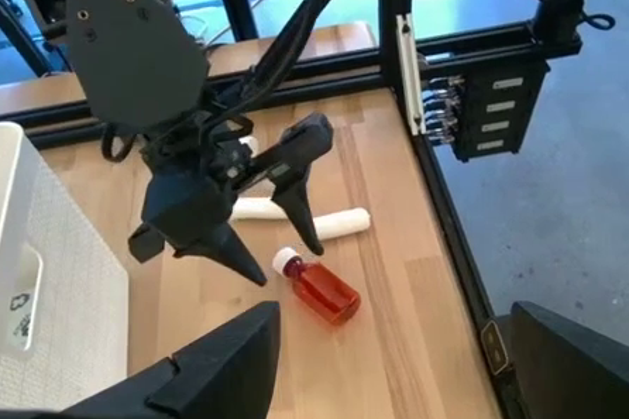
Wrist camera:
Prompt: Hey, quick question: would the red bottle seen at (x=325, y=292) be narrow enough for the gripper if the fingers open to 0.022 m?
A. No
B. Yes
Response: A

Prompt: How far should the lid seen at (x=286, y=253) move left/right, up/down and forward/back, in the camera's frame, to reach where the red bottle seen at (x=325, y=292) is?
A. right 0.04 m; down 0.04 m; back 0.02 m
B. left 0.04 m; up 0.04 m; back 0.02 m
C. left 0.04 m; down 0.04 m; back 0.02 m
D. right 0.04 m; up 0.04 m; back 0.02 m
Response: A

